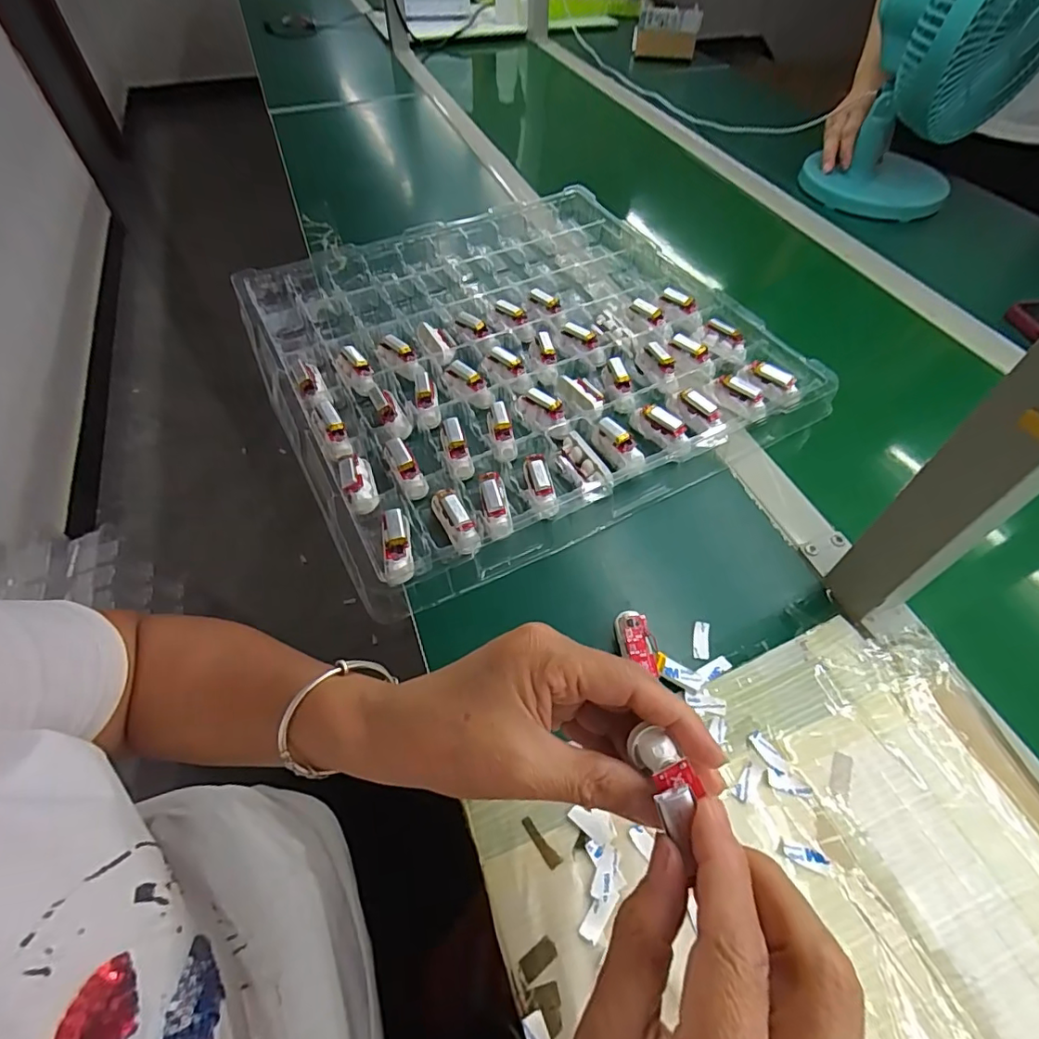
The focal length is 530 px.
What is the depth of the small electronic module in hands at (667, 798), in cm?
20.2
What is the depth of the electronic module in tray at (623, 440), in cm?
45.3
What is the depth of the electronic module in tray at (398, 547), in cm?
39.7
